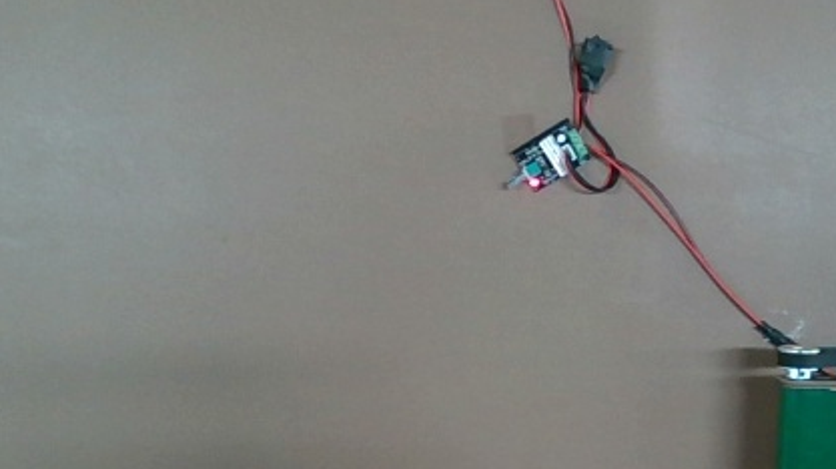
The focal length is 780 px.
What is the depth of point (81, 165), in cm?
58.2
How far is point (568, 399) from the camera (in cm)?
60.6
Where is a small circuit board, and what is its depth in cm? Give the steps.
Position in the image: (556, 151)
Opposite edges: (510, 180), (580, 138)
Span in pixels = √((580 - 510)² + (180 - 138)²) = 82 px
Physical span ≈ 6.1 cm
Depth = focal length · physical span / span in pixels = 780 · 6.1 / 82 = 58.0 cm
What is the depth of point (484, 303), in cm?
59.7
